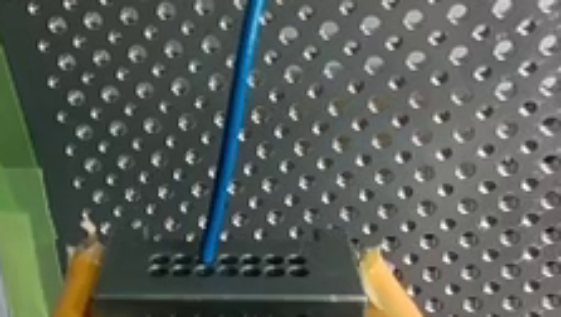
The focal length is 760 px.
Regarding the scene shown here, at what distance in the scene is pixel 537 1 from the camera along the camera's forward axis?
0.360 meters

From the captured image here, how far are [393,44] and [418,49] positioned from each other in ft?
0.040

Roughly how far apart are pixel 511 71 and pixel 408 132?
56 millimetres

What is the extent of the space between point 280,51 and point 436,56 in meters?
0.075

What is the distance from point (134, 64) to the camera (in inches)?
15.44

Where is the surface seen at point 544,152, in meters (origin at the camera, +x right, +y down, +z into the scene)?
(0.130, -0.003, 0.388)

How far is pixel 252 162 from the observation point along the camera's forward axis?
407 mm

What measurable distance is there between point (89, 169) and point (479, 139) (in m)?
0.210

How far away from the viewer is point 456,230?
40.9 cm

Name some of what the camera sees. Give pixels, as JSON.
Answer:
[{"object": "dark grey connector", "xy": [230, 270]}, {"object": "blue cable", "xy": [247, 61]}]

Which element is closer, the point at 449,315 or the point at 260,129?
the point at 260,129

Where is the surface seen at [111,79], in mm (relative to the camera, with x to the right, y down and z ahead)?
(-89, -42, 397)

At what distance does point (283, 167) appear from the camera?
0.406m

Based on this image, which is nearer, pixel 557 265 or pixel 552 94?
pixel 552 94

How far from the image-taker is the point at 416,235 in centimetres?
41.3

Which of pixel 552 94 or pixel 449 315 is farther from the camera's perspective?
pixel 449 315

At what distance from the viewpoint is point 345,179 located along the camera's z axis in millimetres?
405

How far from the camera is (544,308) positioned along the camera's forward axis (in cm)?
42.2
